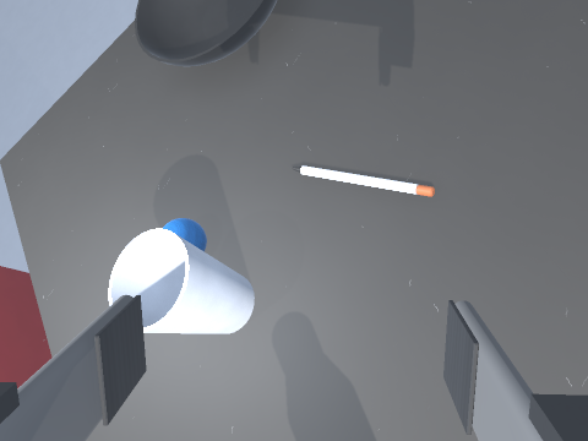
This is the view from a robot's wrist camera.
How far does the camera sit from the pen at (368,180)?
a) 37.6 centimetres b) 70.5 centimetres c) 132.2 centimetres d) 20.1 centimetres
a
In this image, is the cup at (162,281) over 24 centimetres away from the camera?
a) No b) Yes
b
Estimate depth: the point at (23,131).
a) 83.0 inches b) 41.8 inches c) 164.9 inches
a
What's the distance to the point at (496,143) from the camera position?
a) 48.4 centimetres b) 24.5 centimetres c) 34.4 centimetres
c
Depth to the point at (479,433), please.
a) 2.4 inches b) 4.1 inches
b
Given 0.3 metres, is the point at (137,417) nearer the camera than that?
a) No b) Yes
a
